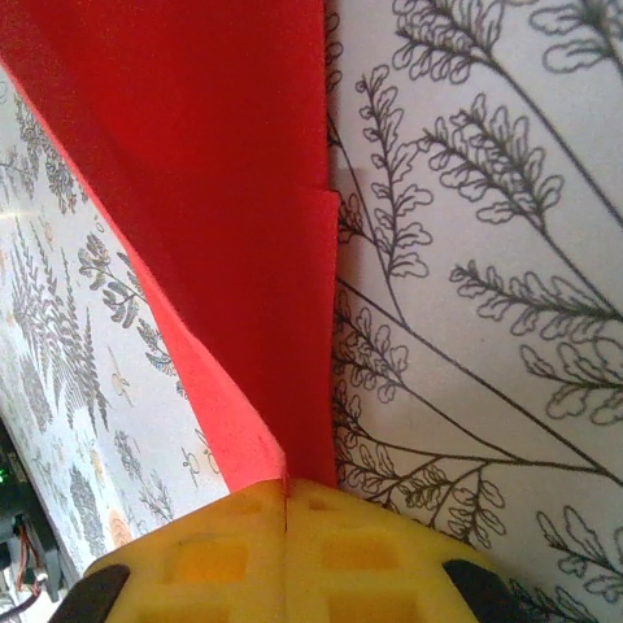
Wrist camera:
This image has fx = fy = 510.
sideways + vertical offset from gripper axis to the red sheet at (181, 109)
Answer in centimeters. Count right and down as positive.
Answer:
-1.6, -6.7
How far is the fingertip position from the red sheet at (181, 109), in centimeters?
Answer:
7.0
